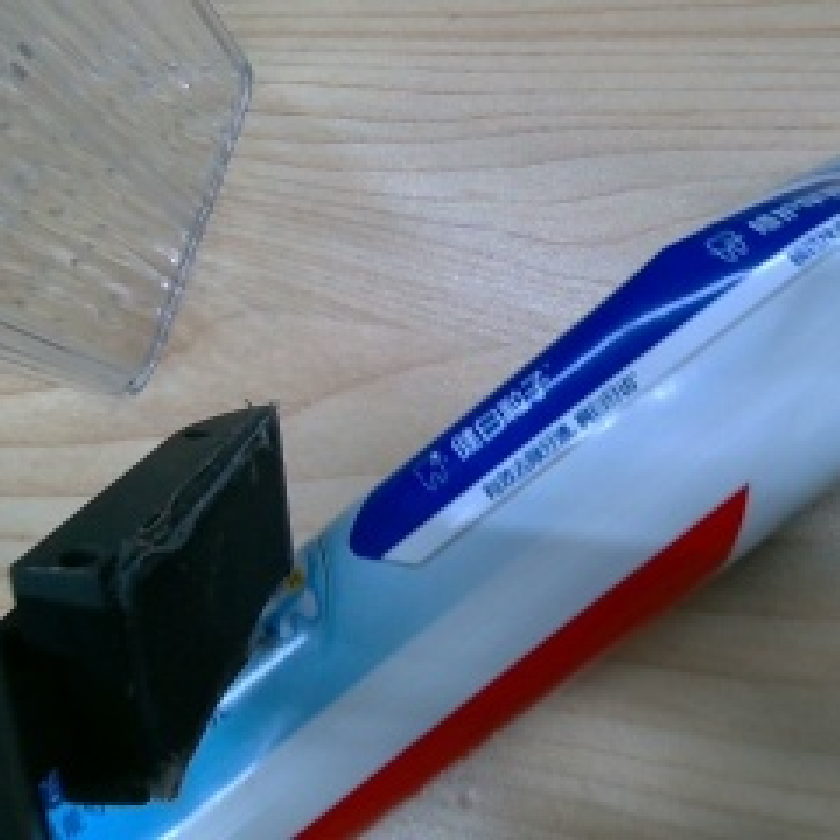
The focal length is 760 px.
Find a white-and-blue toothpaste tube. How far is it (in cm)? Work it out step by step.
Location: (799, 323)
Edge pixels: (549, 352), (717, 567)
Apparent size = √((717 − 549)² + (567 − 352)²) = 273 px
Actual size ≈ 3.8 cm
Distance from the camera = focal length × actual size / apparent size = 760 × 3.8 / 273 = 10.6 cm
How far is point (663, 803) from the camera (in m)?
0.122
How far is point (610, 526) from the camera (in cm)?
9.9
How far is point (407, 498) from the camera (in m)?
0.098
